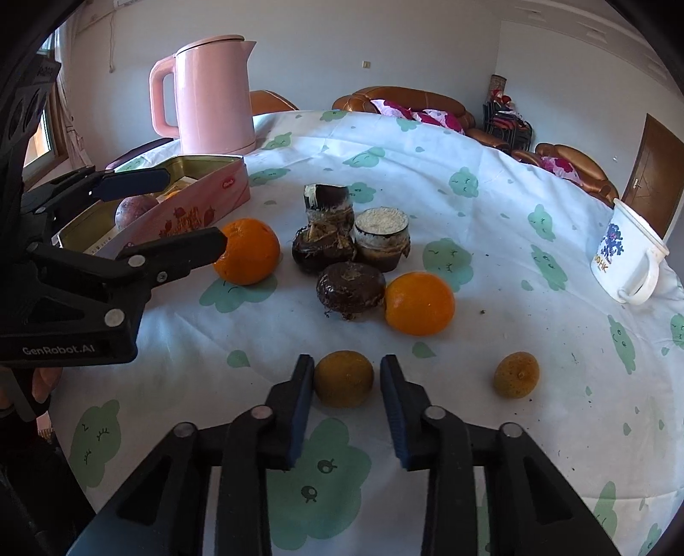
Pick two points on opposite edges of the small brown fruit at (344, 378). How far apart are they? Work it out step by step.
Physical size ~ 2.6 cm
Edges: (344, 350), (344, 408)
Size in pixels = 408 - 350 = 58 px
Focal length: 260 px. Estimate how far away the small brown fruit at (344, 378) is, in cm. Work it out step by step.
Distance from the camera = focal length * physical size / size in pixels = 260 * 2.6 / 58 = 11.7 cm
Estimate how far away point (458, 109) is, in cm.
254.8
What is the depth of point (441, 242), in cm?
21.4
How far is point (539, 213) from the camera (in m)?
0.274
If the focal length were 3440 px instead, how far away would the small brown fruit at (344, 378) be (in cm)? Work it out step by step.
Distance from the camera = focal length * physical size / size in pixels = 3440 * 2.6 / 58 = 154.2 cm
